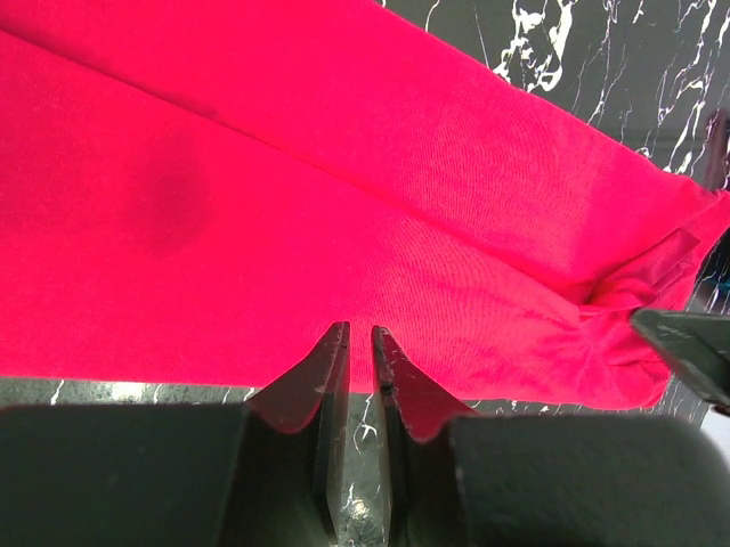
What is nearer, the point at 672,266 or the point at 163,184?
the point at 163,184

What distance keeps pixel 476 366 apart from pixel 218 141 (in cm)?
21.3

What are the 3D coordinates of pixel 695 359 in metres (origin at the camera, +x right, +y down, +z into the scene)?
(0.229, 0.057, 0.307)

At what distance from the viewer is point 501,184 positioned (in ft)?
0.878

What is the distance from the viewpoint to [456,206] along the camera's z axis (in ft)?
0.830

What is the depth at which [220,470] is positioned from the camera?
39mm

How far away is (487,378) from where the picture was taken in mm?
309

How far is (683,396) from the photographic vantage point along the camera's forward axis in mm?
565

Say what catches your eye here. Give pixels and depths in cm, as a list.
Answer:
- red cloth [342,171]: 20.8 cm

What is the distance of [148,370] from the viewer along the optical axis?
18.3cm

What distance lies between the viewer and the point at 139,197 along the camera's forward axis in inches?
6.49

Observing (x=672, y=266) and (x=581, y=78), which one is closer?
(x=581, y=78)

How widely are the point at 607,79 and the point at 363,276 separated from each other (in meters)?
0.229

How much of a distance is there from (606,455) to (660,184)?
1.352ft

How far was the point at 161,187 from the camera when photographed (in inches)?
6.60

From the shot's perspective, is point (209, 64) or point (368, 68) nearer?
point (209, 64)

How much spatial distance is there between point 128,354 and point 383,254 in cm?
12.4

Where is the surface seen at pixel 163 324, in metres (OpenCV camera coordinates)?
(-0.083, 0.019, 0.181)
